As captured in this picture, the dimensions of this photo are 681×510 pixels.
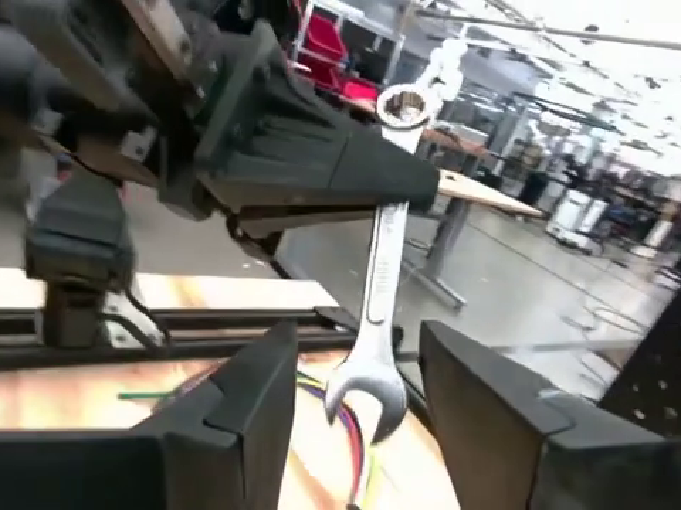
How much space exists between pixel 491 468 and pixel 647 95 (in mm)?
5252

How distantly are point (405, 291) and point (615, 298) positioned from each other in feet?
7.87

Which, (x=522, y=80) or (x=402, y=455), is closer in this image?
(x=402, y=455)

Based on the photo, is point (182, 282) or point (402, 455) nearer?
point (402, 455)

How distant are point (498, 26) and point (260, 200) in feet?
17.66

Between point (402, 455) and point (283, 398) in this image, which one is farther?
point (402, 455)

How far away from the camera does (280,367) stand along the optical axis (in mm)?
82

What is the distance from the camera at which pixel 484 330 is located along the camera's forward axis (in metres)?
2.85

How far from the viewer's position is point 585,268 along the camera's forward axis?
4.73 meters

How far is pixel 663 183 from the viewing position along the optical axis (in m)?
4.33

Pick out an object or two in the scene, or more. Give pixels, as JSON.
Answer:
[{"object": "wrench", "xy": [383, 284]}]

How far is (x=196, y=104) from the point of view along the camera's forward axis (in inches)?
5.84

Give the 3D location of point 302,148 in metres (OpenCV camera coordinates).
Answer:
(-0.013, -0.038, 0.161)

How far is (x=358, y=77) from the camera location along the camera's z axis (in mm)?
4204

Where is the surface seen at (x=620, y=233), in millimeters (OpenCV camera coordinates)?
(2650, -208, 4504)

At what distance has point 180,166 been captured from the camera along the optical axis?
0.17 metres

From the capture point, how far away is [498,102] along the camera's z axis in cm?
472.0

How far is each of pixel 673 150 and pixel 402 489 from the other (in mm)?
4963
